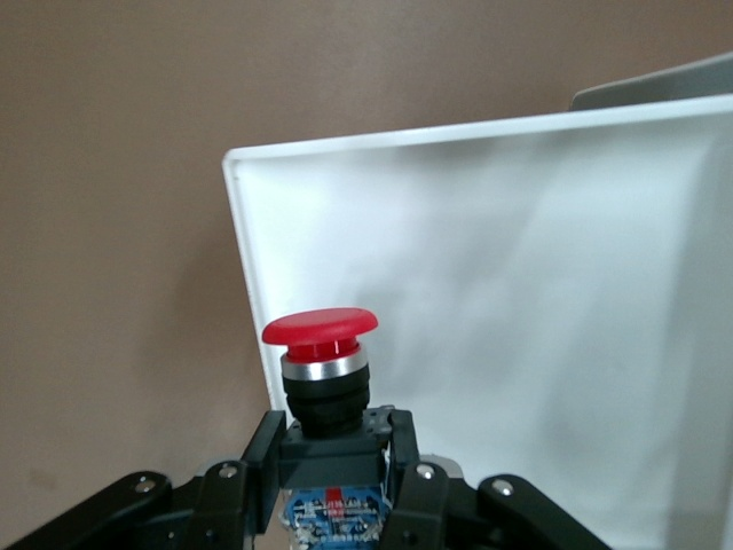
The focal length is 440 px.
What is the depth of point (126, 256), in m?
0.39
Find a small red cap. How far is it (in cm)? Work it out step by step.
Position in the image: (318, 335)
Edge pixels: (264, 341), (370, 330)
Size in pixels = sqrt((370 - 264)^2 + (341 - 330)^2) = 107 px
Actual size: about 3.6 cm
Distance from the camera = focal length * actual size / size in pixels = 440 * 3.6 / 107 = 14.8 cm
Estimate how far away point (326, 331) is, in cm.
14.4
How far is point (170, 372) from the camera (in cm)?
42.6
